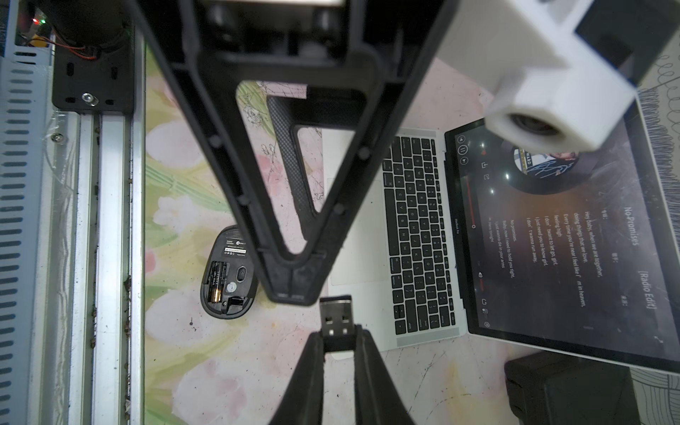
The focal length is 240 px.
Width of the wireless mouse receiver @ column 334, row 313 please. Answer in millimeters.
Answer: 12 millimeters.
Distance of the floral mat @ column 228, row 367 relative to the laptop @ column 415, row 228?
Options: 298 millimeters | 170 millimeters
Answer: 298 millimeters
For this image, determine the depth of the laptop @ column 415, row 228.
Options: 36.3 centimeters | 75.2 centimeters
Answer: 36.3 centimeters
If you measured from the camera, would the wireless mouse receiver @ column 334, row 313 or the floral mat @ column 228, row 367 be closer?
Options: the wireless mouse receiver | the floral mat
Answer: the wireless mouse receiver
